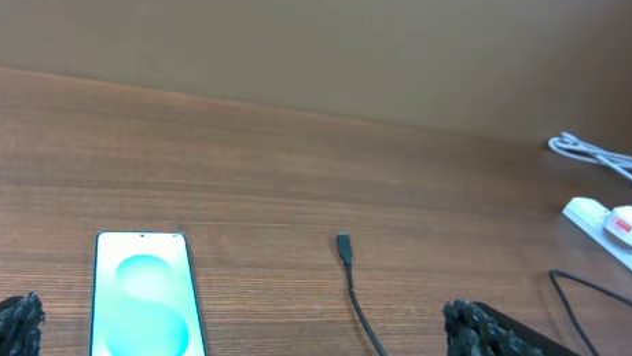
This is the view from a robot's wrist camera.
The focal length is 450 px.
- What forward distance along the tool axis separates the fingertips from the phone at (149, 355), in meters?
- 0.115 meters
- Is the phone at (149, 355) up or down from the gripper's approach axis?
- down
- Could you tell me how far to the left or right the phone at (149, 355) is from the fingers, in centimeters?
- 6.1 centimeters left
